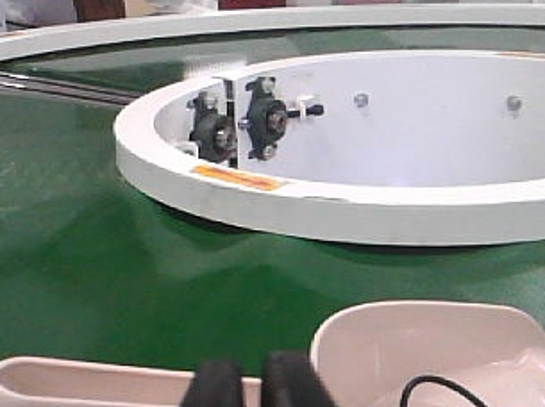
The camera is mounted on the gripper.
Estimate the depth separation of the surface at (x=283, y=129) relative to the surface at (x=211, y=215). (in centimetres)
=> approximately 43.0 cm
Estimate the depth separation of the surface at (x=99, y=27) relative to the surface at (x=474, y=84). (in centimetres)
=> approximately 37.2 cm
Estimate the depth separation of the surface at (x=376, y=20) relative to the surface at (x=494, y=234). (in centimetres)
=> approximately 106.6 cm
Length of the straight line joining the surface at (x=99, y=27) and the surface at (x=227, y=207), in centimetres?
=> approximately 95.3 cm
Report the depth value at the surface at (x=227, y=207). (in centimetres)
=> approximately 67.1 cm
